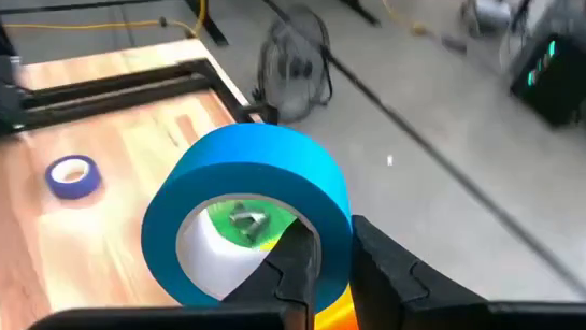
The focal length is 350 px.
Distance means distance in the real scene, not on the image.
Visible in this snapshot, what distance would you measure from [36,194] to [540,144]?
251.1 centimetres

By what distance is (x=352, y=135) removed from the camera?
1934mm

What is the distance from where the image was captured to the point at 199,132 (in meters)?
0.60

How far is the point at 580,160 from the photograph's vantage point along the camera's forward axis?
6.737 ft

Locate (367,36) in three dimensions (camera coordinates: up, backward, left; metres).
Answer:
(1.028, -2.770, -0.594)

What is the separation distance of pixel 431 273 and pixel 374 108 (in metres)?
2.16

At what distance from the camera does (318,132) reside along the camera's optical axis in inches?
75.55

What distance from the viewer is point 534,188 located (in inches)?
72.65

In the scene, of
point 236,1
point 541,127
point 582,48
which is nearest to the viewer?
point 582,48

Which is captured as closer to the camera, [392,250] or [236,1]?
[392,250]

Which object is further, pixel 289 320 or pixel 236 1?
pixel 236 1

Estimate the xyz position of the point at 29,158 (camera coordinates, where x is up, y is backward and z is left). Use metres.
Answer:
(0.009, -0.520, 0.389)

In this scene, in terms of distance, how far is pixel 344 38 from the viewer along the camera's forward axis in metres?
2.71

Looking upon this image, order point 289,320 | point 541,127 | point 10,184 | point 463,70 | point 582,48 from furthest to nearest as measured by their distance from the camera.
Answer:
point 463,70, point 541,127, point 582,48, point 10,184, point 289,320

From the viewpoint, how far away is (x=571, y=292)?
1.43m

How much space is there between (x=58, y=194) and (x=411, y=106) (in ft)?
6.79

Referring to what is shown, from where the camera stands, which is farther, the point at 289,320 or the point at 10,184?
the point at 10,184

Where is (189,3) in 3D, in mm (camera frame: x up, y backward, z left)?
(1243, -2709, 793)

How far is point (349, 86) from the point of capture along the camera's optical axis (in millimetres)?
2260

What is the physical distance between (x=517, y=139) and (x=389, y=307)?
2.48 meters

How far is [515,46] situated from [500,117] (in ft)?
3.33

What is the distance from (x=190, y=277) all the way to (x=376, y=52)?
9.009ft

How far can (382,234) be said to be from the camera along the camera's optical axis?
8.9 cm
